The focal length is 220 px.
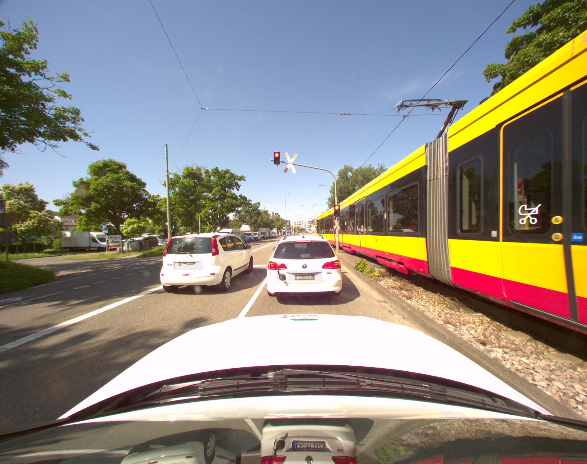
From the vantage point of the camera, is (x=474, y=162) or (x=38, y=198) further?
(x=38, y=198)

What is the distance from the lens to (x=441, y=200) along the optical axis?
13.9 feet

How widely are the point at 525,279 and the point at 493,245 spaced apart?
578mm

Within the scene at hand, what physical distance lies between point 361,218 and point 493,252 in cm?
657

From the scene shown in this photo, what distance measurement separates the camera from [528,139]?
2.63 meters

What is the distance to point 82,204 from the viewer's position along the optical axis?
2061 centimetres

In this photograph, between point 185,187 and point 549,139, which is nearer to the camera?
point 549,139

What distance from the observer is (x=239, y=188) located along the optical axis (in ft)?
118

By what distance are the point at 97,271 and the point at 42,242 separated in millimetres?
39708

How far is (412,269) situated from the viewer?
19.0 feet

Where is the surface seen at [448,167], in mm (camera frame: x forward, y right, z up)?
(4045, 2784, 1137)

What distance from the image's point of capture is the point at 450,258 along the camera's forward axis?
4.06 metres

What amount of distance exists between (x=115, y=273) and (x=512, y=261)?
13.5 m

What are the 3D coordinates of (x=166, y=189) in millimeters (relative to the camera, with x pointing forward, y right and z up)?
(23701, -14182, 4442)

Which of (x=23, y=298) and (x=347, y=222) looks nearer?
(x=23, y=298)

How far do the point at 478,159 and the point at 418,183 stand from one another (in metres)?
1.69

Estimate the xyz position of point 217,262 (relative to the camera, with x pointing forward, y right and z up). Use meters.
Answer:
(5.54, -2.01, -0.79)

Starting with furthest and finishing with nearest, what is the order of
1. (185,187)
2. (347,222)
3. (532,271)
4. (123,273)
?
(185,187), (347,222), (123,273), (532,271)

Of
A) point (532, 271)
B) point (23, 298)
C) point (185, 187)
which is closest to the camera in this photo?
point (532, 271)

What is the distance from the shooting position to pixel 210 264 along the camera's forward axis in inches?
214

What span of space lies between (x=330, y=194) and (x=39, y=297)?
5782 cm

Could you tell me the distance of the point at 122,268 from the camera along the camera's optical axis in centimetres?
1177

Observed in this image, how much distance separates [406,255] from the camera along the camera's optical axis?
6.00 m
